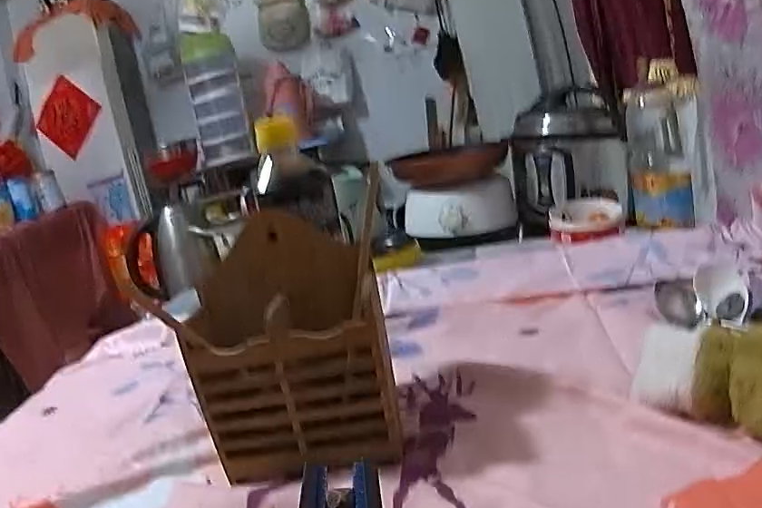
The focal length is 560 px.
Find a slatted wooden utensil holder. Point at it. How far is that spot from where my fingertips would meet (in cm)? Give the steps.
Where the fingertips would meet: pixel (346, 488), depth ~ 12.9 cm
Slatted wooden utensil holder: pixel (288, 357), depth ~ 39.2 cm
Forward = object depth - fingertip depth = 39.2 - 12.9 = 26.3 cm
Right of the fingertips ~ -3.9 cm
Down from the fingertips ~ -2.0 cm
Straight-line distance = sqrt(forward**2 + right**2 + down**2) = sqrt(26.3**2 + (-3.9)**2 + (-2.0)**2) = 26.7 cm
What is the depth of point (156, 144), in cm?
271.8
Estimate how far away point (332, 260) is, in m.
0.424
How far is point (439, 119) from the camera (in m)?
2.456
